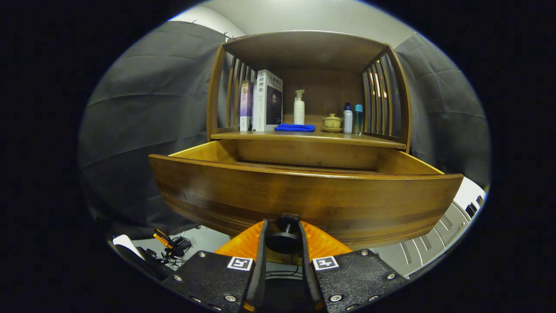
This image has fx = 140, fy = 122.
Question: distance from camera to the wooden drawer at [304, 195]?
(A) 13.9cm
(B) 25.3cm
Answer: A

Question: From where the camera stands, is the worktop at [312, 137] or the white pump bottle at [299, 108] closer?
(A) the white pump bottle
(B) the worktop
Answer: B

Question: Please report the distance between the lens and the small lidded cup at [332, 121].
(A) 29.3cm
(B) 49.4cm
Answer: B

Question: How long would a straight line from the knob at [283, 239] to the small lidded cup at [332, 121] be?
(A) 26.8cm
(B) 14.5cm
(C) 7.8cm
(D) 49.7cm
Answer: D

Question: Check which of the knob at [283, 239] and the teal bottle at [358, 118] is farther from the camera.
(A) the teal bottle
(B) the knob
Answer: A

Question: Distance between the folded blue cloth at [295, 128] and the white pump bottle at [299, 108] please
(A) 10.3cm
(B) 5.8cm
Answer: A

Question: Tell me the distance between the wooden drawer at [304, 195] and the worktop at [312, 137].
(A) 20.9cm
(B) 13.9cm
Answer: A

